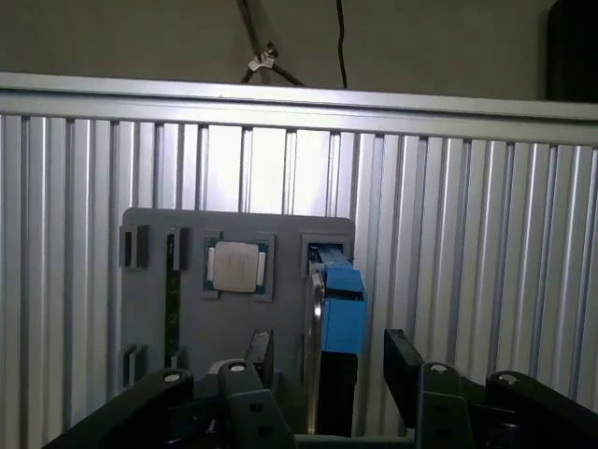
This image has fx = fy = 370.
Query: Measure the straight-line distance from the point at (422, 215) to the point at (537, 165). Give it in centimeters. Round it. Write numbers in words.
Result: Twelve centimetres.
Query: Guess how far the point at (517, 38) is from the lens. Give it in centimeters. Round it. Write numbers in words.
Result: One hundred eight centimetres.
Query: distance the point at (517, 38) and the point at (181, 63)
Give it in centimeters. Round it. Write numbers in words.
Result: Ninety-eight centimetres.
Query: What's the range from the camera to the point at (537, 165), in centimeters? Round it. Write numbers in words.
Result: Thirty-three centimetres.
